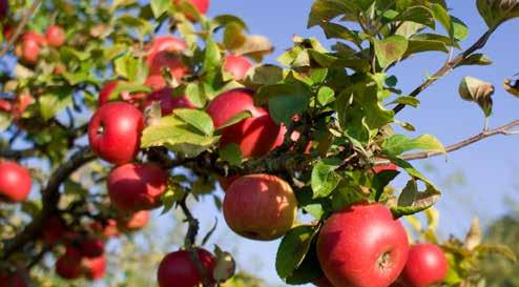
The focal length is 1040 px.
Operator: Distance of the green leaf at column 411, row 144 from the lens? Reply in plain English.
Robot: The green leaf at column 411, row 144 sits 37.7 in from the camera.
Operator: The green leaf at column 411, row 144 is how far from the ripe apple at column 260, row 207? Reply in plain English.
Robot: Straight-line distance, the ripe apple at column 260, row 207 to the green leaf at column 411, row 144: 7.0 in.
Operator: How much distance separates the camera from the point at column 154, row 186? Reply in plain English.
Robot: The camera depth at the point at column 154, row 186 is 50.4 in.
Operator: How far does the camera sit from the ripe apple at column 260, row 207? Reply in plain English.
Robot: The distance between the lens and the ripe apple at column 260, row 207 is 41.2 in.
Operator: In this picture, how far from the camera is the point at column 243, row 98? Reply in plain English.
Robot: The camera is separated from the point at column 243, row 98 by 44.1 in.
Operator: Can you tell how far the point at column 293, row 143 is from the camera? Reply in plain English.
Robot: The camera sees the point at column 293, row 143 at a depth of 42.7 in.
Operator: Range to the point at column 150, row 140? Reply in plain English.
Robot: The point at column 150, row 140 lies at roughly 44.1 in from the camera.
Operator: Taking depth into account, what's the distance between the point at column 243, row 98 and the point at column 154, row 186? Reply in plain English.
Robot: In the real scene, the point at column 243, row 98 and the point at column 154, row 186 are separated by 8.7 in, point to point.
